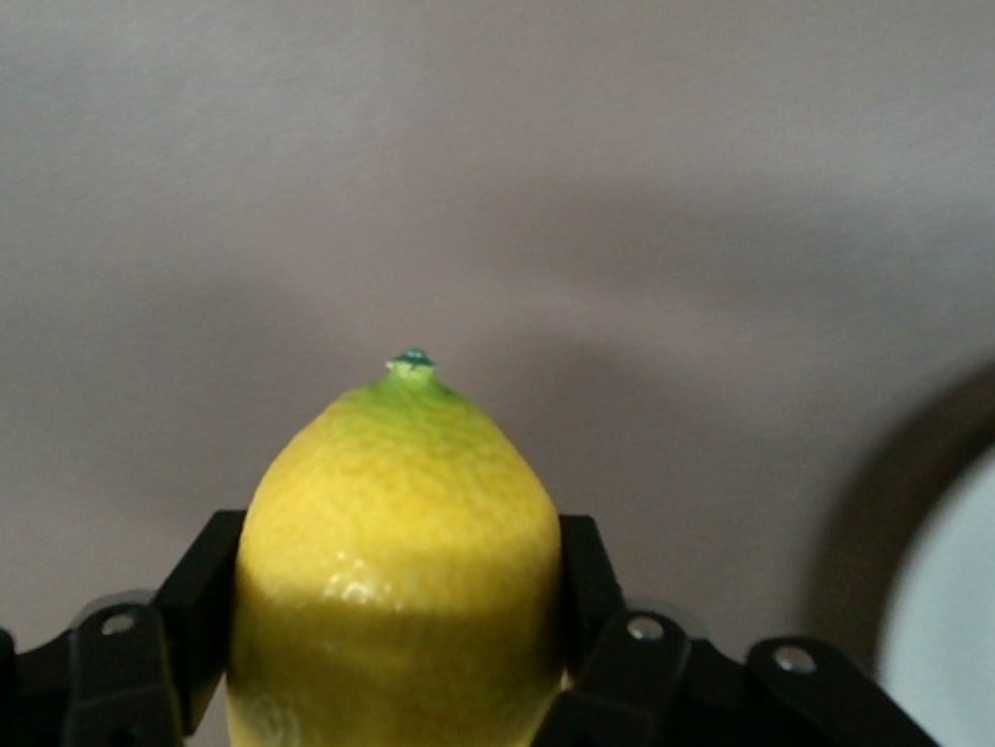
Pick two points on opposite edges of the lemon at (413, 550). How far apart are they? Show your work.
True size ≈ 5.5 cm
Endpoints: (239, 550), (558, 550)
Apparent size = 558 − 239 = 319 px
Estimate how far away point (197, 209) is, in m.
0.241
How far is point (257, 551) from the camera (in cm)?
12.9
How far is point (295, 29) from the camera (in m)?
0.231
